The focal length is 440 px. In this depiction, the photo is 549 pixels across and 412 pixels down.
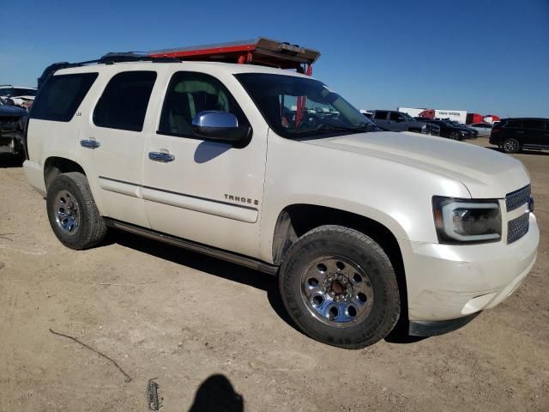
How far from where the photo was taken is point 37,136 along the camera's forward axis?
478cm

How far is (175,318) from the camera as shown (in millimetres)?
3406

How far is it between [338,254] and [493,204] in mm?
974

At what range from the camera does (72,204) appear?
15.0ft

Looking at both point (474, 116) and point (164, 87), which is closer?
point (164, 87)

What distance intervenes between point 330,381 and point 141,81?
2.96 metres

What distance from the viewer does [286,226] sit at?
3.22 metres

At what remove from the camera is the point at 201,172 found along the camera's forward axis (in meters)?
3.39

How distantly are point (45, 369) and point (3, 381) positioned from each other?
23 cm

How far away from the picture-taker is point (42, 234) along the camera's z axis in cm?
520

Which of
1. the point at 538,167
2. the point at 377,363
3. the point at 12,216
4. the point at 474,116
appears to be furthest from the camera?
the point at 474,116

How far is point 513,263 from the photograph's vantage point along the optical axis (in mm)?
2682

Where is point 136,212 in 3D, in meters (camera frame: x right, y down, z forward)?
(-1.23, 0.06, 3.95)

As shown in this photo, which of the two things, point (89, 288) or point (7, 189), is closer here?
point (89, 288)

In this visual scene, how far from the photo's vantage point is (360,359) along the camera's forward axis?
296cm

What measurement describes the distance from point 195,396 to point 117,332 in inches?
36.6

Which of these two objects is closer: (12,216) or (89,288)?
(89,288)

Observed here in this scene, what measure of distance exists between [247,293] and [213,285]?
34 centimetres

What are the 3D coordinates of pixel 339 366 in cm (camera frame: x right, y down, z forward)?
(42, 104, 287)

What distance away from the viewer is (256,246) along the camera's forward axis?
326cm

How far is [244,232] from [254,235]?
9cm

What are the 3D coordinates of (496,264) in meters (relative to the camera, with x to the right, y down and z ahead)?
(1.30, 0.34, 2.59)

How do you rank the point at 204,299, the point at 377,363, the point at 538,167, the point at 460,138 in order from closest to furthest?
the point at 377,363, the point at 204,299, the point at 538,167, the point at 460,138
